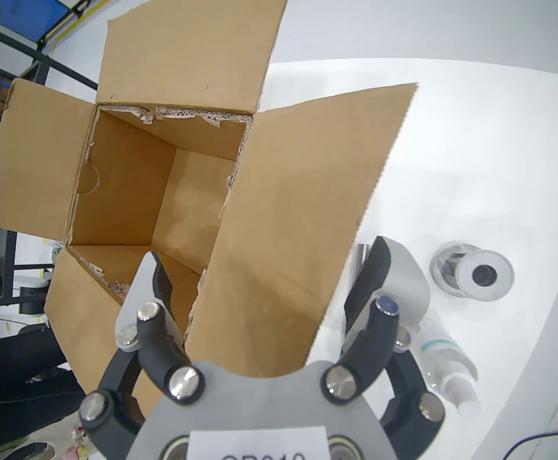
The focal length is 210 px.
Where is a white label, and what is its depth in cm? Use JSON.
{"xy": [293, 443], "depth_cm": 4.6}
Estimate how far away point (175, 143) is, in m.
0.395
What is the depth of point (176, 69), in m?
0.211
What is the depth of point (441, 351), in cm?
16.7
